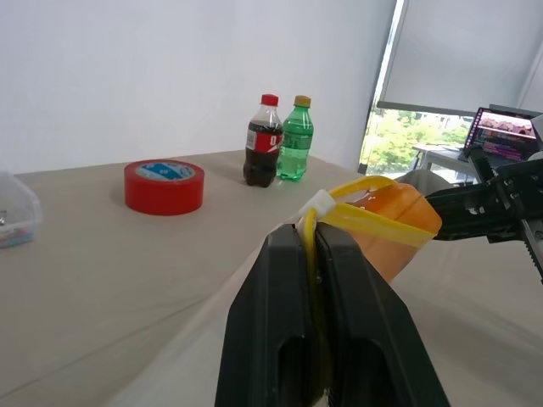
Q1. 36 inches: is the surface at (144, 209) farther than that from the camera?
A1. No

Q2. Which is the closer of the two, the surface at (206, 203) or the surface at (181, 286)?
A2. The surface at (181, 286)

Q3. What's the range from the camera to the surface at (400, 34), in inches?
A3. 51.5 inches

